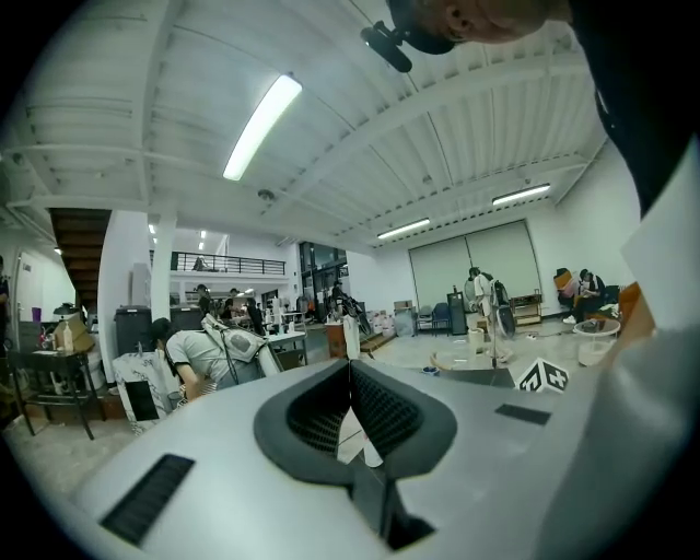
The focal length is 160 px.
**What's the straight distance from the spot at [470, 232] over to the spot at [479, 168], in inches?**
94.2 inches

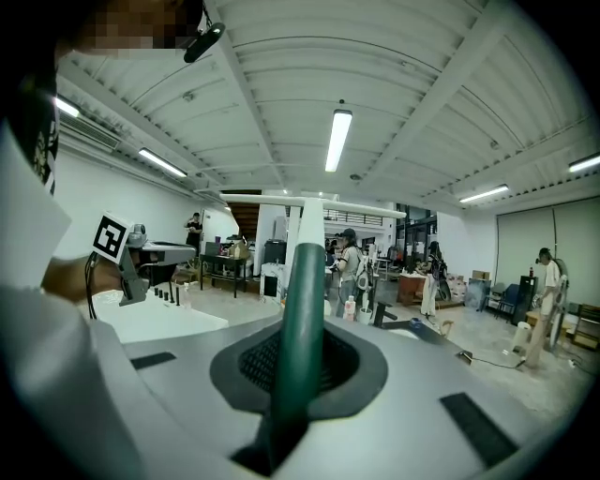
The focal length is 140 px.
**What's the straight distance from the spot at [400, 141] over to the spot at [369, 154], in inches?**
26.3 inches

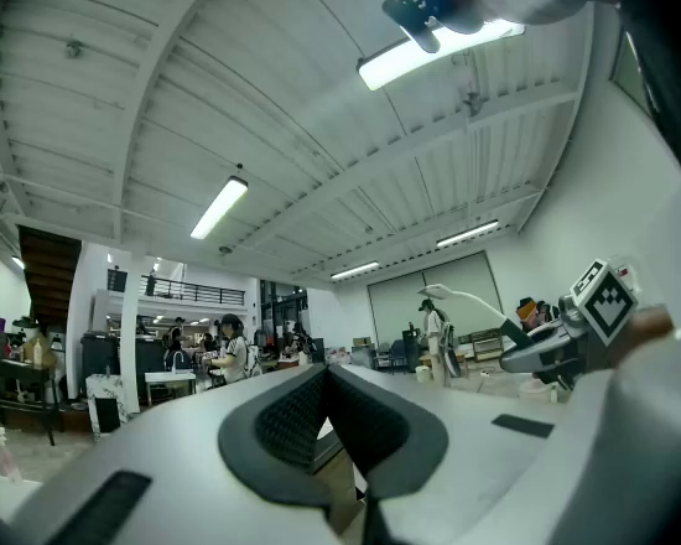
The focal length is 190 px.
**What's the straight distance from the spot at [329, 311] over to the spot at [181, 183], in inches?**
187.9 inches

